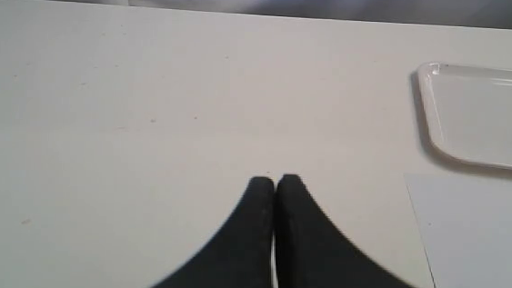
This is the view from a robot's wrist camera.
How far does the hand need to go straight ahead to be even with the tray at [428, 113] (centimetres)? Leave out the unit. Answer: 34.2
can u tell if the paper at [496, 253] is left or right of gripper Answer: right
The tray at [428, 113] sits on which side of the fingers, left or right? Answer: right
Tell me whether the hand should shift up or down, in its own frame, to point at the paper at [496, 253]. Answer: down
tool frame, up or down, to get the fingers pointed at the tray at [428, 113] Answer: down
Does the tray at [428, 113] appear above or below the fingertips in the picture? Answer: Above.
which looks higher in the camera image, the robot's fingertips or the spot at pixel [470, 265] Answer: The robot's fingertips.
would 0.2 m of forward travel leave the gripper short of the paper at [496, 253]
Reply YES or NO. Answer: NO.
